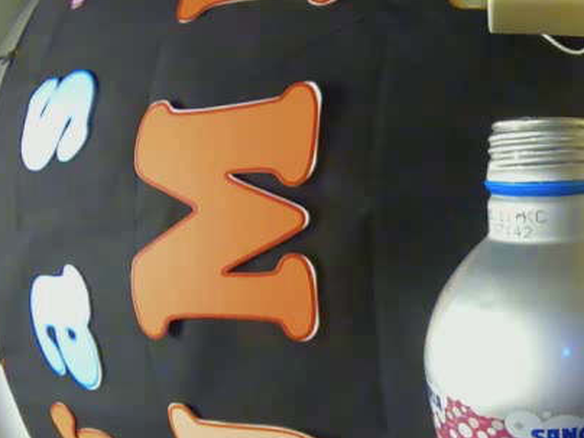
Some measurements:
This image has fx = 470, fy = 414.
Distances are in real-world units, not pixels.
**Question:** Any idea how far point [230, 117] is from point [360, 239]?
**Answer:** They're about 0.274 meters apart.

**Question:** I'd like the distance from the camera to point [411, 190].
**Answer:** Close to 0.545 meters.

**Question:** At what distance from the camera does point [230, 117] appear?
**Answer:** It's roughly 0.645 meters from the lens.

**Question:** Who is nearer to the camera, point [360, 239] or point [578, 421]?
**Answer:** Looks like point [578, 421].

**Question:** Please give distance of point [435, 182] from point [578, 421].
**Answer:** ~0.495 meters

**Question:** How far is it from point [565, 104] over to point [577, 435]?
**Answer:** 0.570 meters

